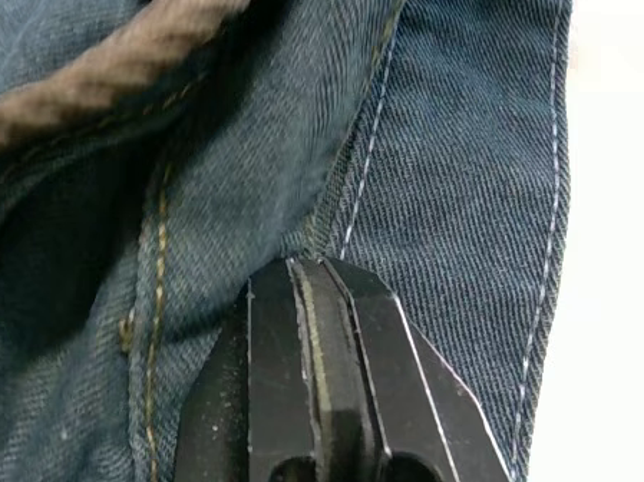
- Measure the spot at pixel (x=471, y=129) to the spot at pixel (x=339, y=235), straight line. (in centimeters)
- 3.4 cm
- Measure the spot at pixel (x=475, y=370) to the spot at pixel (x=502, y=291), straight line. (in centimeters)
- 1.5 cm
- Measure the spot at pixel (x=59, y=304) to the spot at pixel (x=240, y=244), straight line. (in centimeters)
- 2.9 cm
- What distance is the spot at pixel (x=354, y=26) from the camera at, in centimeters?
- It's 8.7 cm away.
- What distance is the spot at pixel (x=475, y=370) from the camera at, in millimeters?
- I'd estimate 94 mm.
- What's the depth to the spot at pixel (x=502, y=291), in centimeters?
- 9.9 cm.
